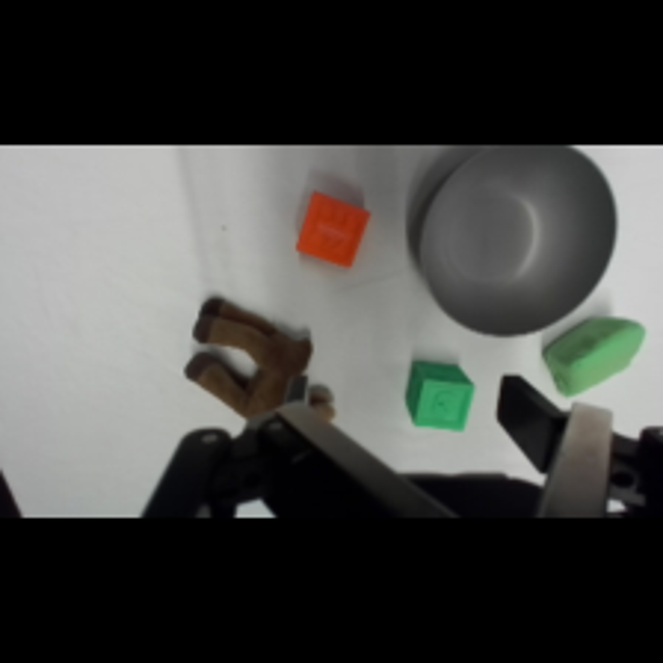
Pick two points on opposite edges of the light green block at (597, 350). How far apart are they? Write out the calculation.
Actual span ≈ 6.2 cm
Edges: (582, 320), (608, 373)
Span in the image = √((608 − 582)² + (373 − 320)²) = 59 px
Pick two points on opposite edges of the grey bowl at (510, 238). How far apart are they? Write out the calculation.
Actual span ≈ 17.8 cm
Edges: (418, 242), (614, 242)
Span in the image = 614 − 418 = 196 px
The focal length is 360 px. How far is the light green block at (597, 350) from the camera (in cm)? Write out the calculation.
Distance = focal length × actual span ÷ span in the image = 360 × 6.2 ÷ 59 = 37.8 cm
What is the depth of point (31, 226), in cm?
37.8
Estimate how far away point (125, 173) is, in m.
0.362
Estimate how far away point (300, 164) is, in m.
0.360
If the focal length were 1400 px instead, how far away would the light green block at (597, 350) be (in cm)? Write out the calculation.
Distance = focal length × actual span ÷ span in the image = 1400 × 6.2 ÷ 59 = 147.1 cm
